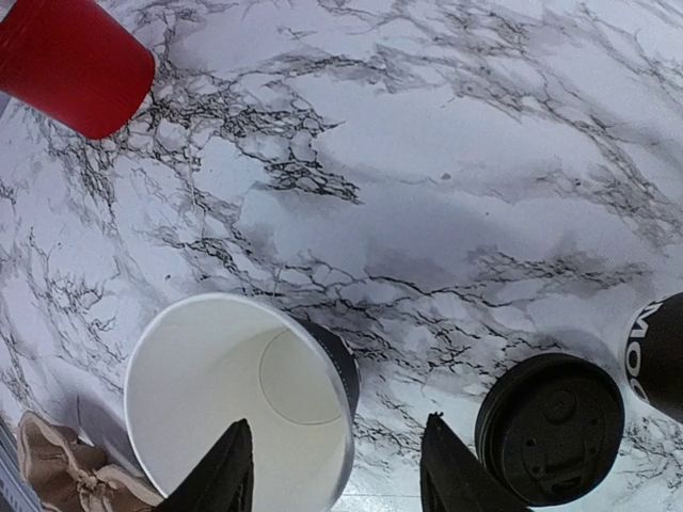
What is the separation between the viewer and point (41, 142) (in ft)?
1.04

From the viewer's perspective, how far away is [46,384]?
263mm

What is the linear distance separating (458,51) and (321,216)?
0.15 metres

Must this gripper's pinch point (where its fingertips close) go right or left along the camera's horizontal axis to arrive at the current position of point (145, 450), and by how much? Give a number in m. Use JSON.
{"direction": "left", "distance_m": 0.073}

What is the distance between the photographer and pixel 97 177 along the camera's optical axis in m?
0.28

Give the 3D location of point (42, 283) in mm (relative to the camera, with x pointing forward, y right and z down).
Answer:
(281, -283, 30)

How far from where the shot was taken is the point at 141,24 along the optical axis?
0.31 metres

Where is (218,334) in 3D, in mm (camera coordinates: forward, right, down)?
(152, -50, 35)

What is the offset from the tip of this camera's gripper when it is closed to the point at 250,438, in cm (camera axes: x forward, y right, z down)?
(-0.2, -2.4, 0.0)

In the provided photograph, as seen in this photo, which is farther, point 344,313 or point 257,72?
point 257,72

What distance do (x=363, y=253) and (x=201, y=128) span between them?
159mm

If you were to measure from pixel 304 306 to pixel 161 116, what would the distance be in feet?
0.66

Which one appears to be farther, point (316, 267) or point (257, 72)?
point (257, 72)

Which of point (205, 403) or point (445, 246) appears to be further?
point (445, 246)

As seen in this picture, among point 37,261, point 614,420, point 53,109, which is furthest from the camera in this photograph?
point 37,261

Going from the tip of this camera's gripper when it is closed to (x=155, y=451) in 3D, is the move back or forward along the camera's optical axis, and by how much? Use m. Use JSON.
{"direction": "forward", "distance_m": 0.024}

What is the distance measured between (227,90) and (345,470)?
26.7 cm

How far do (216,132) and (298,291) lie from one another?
13.5 cm

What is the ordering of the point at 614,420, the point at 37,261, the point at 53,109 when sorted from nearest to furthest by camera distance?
the point at 614,420 → the point at 53,109 → the point at 37,261

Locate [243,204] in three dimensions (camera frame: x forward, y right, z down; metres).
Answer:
(0.241, -0.060, -0.032)

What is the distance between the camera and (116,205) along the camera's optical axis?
0.882ft

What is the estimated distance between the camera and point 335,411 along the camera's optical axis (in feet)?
0.65

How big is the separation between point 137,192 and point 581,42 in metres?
0.37

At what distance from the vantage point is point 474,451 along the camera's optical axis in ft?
0.60

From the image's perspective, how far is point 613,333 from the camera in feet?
0.58

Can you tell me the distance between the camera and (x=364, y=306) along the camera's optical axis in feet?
0.70

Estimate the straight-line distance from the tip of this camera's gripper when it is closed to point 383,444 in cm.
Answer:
12.4
